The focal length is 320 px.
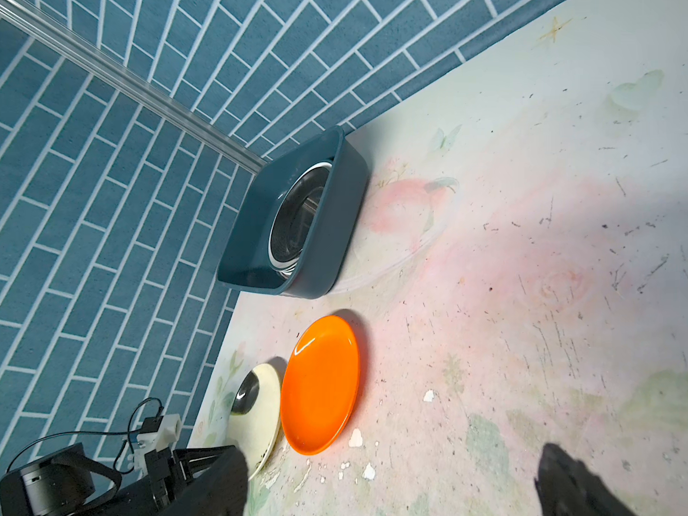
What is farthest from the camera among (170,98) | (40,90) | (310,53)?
(170,98)

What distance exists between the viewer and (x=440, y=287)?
12.38 inches

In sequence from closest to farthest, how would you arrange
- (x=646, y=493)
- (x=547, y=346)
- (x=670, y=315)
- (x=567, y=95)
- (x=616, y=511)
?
(x=616, y=511) → (x=646, y=493) → (x=670, y=315) → (x=547, y=346) → (x=567, y=95)

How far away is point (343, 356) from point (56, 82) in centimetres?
71.7

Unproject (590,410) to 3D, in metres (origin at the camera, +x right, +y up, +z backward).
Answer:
(0.159, -0.092, -0.181)

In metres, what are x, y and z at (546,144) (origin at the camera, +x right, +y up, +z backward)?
(0.189, 0.099, -0.281)

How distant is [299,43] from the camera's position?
20.80 inches

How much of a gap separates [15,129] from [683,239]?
91.0cm

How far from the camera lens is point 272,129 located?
2.429 ft

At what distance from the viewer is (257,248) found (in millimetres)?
714

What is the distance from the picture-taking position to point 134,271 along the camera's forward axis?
705 mm

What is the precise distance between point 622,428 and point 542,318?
0.266 feet

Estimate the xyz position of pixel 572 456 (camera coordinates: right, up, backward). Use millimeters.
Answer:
(146, -118, -178)

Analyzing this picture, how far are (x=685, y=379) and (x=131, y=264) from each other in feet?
2.708

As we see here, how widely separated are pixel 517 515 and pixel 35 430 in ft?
2.494

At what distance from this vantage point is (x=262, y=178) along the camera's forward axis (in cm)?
70.7

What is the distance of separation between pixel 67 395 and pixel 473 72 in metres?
0.825

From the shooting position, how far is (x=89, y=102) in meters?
0.701

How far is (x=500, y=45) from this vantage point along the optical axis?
38.5cm

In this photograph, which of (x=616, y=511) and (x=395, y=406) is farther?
(x=395, y=406)

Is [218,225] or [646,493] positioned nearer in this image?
[646,493]

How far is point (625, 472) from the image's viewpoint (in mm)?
156

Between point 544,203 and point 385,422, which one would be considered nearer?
point 544,203
